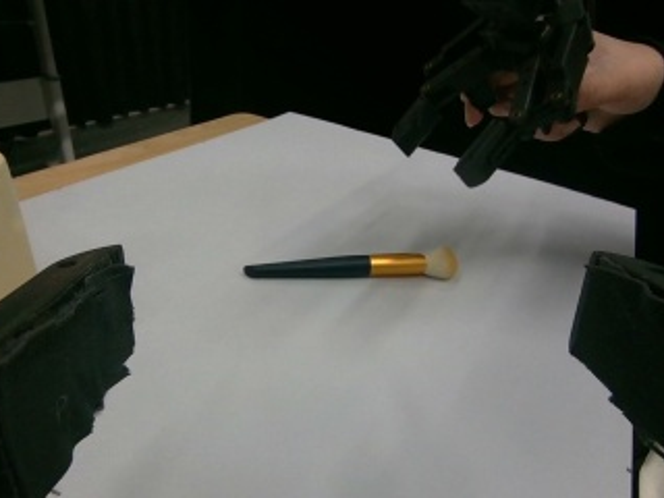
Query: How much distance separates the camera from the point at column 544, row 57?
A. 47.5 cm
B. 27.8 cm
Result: B
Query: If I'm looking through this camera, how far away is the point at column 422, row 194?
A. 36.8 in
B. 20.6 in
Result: B
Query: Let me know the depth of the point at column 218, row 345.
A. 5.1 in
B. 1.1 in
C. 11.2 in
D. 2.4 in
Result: C
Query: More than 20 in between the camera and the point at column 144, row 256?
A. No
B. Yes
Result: A
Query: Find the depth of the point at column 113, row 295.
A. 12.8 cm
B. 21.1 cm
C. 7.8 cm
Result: C
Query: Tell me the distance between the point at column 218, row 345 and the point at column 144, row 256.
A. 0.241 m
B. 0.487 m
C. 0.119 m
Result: C
